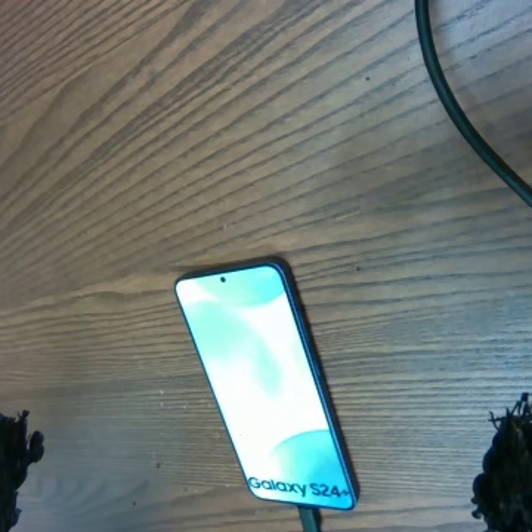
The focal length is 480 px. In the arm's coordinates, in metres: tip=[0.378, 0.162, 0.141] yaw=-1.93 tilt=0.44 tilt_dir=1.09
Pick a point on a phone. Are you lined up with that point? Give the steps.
Phone: pixel (241, 305)
Where the gripper would land: (400, 232)
Error right in the picture ≈ -0.079 m
Error up in the picture ≈ -0.051 m
Picture right, in the arm's axes = (cos(yaw), sin(yaw)) = (cos(-1.93), sin(-1.93)) = (-0.352, -0.936)
Picture up, in the arm's axes = (-sin(yaw), cos(yaw)) = (0.936, -0.352)
Move = error right * picture right + error up * picture up = -0.079 * (-0.352, -0.936) + (-0.051) * (0.936, -0.352) = (-0.020, 0.092) m
New position = tip + move = (0.378, 0.162) + (-0.020, 0.092) = (0.358, 0.254) m
Length of the move = sqrt((-0.020)^2 + 0.092^2) = 0.094 m
Lined up (within 0.02 m)? 0.094 >= 0.02, so no
